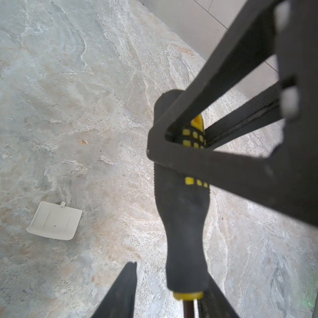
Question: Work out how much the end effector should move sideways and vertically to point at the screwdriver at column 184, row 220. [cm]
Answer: 0.9 cm right, 3.3 cm up

